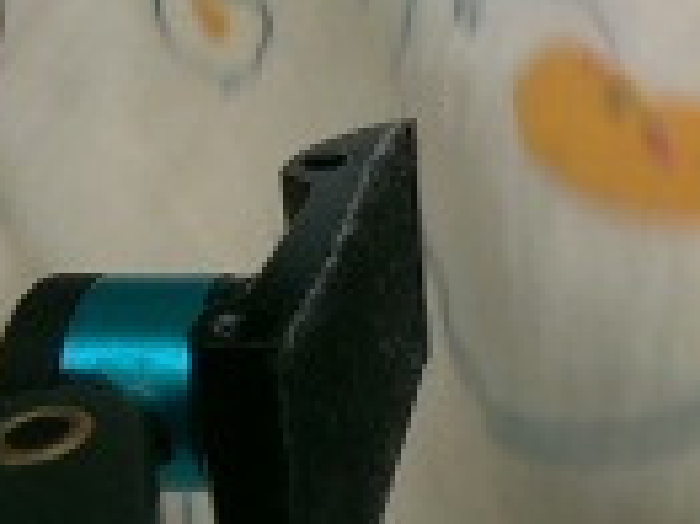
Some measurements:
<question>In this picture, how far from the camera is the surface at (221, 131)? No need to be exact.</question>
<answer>183mm</answer>
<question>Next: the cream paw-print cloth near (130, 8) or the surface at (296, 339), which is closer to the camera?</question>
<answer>the surface at (296, 339)</answer>
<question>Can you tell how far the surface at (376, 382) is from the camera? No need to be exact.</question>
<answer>83mm</answer>
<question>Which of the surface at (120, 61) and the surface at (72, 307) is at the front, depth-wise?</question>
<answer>the surface at (72, 307)</answer>
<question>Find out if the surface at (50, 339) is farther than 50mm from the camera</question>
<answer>yes</answer>
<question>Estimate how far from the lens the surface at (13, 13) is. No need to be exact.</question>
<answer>195mm</answer>
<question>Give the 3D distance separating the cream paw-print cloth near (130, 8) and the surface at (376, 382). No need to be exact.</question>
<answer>128mm</answer>
